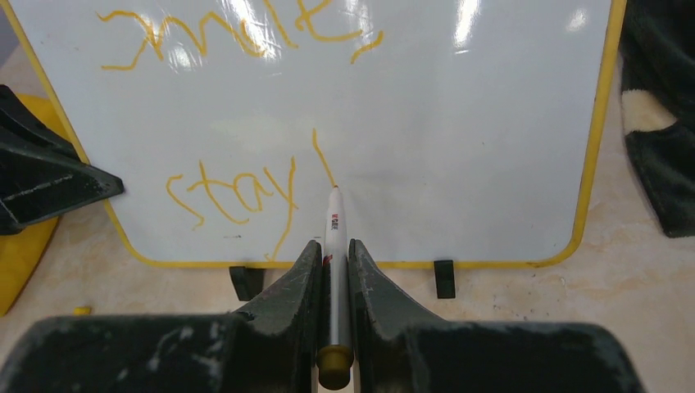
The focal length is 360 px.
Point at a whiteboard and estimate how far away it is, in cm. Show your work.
Position in the image: (235, 100)
Edges: (74, 133), (599, 133)
Apparent span = 599 - 74 = 525 px
Physical span ≈ 34.8 cm
Depth = focal length * physical span / apparent span = 360 * 34.8 / 525 = 23.9 cm
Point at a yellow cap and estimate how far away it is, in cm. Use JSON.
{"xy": [333, 358], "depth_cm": 8.7}
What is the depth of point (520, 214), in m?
0.225
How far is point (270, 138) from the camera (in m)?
0.235
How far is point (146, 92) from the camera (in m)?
0.234
